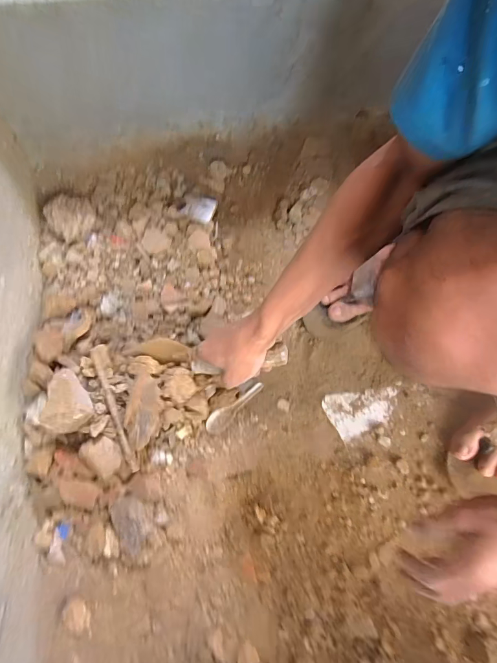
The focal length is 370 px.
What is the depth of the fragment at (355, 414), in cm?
61.6
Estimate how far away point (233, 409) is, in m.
0.60
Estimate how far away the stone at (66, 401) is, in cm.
49.3
